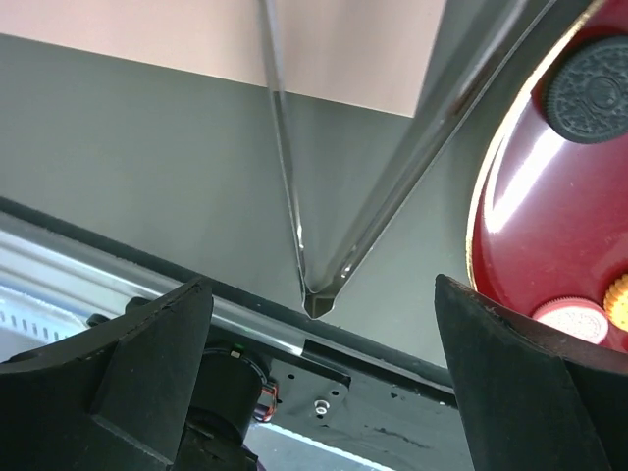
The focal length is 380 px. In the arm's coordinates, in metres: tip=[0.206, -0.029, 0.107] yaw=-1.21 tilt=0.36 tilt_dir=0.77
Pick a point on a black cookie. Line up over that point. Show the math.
Black cookie: at (594, 88)
Going straight down, the gripper lands at: (347, 185)
Gap right in the image ~ 0.110 m
Gap up in the image ~ 0.061 m
Image right, in the arm's axes = (cos(yaw), sin(yaw)) = (cos(-1.21), sin(-1.21)) = (0.353, -0.936)
Image up, in the arm's axes = (-sin(yaw), cos(yaw)) = (0.936, 0.353)
Move = gap right * image right + gap up * image up = 0.110 * (0.353, -0.936) + 0.061 * (0.936, 0.353) = (0.096, -0.081) m
New position = tip + move = (0.206, -0.029) + (0.096, -0.081) = (0.302, -0.110) m
Distance to move = sqrt(0.096**2 + (-0.081)**2) = 0.126 m
Already lined up (within 0.02 m)? 0.126 >= 0.02, so no
